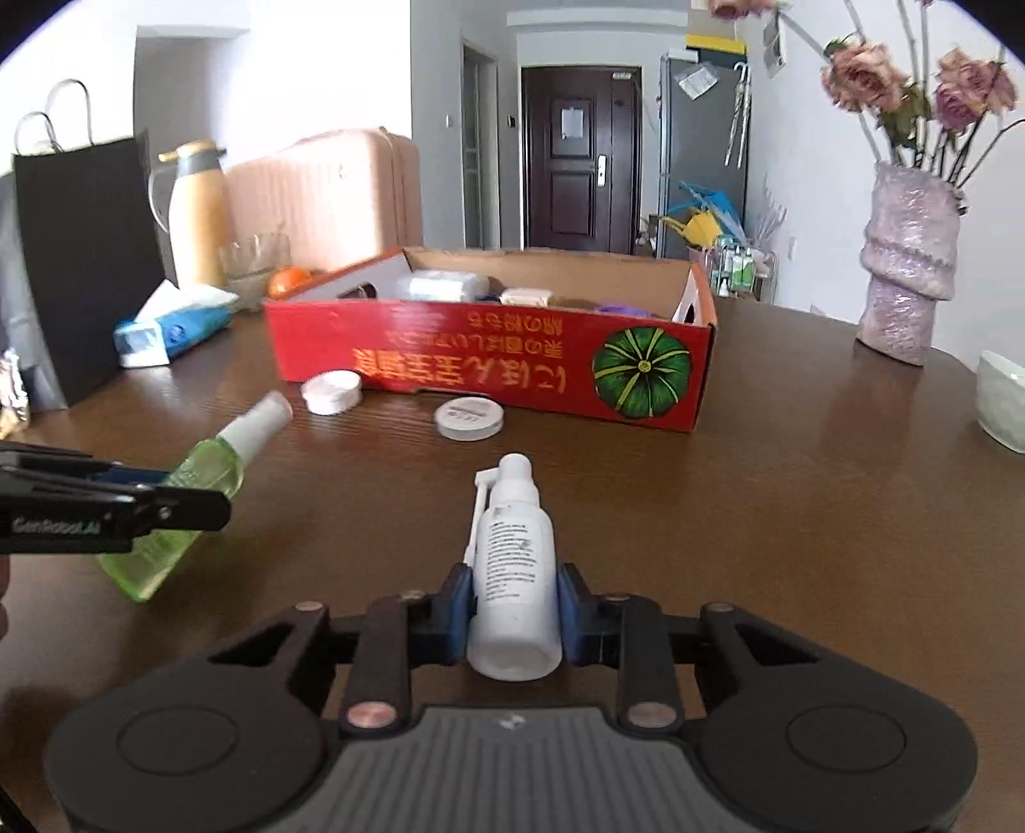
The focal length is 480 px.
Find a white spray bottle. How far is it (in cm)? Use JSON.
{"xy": [510, 553], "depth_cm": 13.4}
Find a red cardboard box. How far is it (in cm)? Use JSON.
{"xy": [567, 359], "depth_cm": 27.8}
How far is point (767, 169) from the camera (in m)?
1.80
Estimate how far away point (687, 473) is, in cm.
25.0
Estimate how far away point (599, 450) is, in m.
0.27
